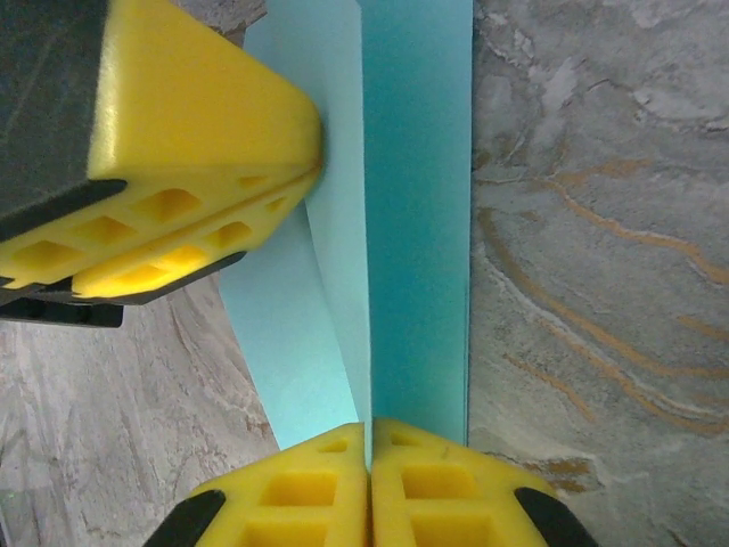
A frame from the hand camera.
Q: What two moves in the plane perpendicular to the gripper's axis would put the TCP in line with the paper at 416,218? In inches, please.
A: Right: 0.4 inches, then up: 1.6 inches
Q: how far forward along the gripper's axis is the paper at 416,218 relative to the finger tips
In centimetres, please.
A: 2.5 centimetres
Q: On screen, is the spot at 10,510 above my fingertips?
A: No
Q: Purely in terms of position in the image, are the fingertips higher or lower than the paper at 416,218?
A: Lower
